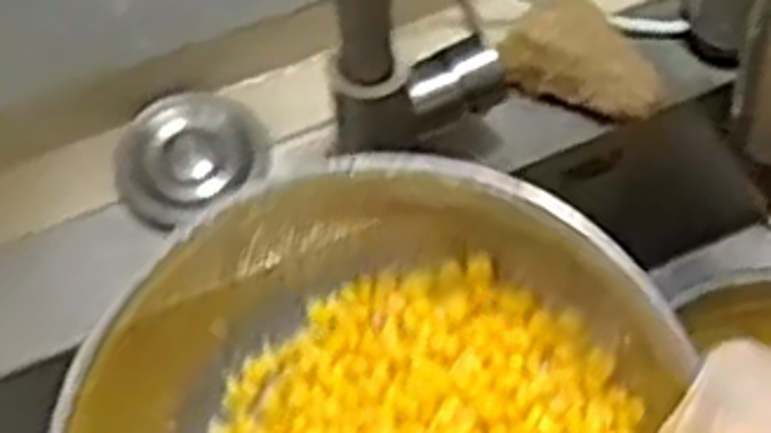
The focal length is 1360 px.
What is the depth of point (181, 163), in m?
0.760
